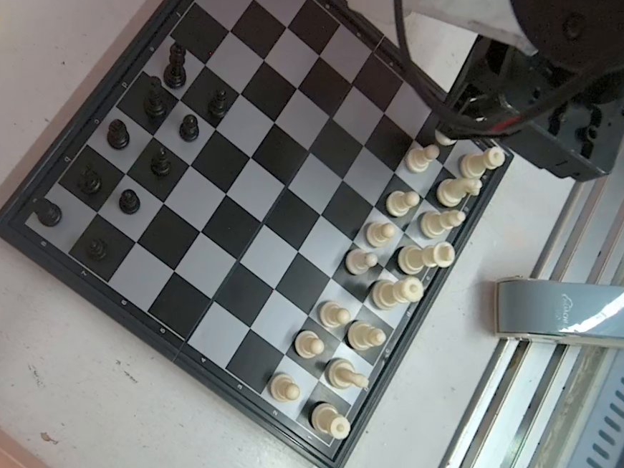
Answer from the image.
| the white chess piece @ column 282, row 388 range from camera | 28.7 cm |
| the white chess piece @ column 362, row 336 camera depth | 30.3 cm |
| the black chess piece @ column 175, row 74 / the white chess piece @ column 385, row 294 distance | 18.2 cm |
